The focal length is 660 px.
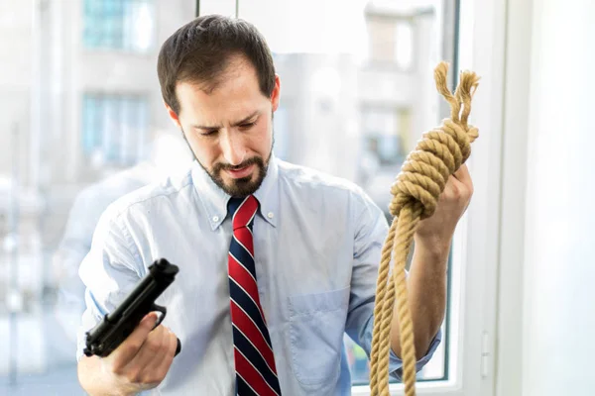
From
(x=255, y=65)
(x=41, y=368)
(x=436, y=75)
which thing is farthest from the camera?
(x=41, y=368)

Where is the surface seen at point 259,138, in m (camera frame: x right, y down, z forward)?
(-0.06, -0.10, 1.10)

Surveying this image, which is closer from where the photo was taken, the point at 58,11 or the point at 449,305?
the point at 58,11

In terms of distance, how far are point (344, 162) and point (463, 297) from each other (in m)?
0.40

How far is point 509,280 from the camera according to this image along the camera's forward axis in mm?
1470

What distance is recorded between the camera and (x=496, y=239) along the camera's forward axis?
1.46 m

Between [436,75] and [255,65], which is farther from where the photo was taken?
[255,65]

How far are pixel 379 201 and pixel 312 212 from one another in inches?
12.7

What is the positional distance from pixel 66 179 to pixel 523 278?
3.25 ft

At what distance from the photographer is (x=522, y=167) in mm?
1454

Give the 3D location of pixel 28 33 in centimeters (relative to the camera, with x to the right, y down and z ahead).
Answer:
(-51, -31, 125)

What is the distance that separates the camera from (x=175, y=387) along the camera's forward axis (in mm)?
1136

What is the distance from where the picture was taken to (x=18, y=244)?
4.16ft

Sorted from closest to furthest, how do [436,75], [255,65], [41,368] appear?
[436,75] → [255,65] → [41,368]

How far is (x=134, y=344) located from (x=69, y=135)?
1.91 feet

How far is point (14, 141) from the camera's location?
4.13ft

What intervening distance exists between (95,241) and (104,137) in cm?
24

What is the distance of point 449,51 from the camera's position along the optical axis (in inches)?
59.2

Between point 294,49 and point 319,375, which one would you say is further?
point 294,49

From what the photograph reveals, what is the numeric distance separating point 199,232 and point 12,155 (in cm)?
41

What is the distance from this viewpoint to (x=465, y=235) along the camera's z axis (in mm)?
1464

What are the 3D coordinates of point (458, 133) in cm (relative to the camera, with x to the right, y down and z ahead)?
(18, -7, 74)

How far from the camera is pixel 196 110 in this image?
107 centimetres
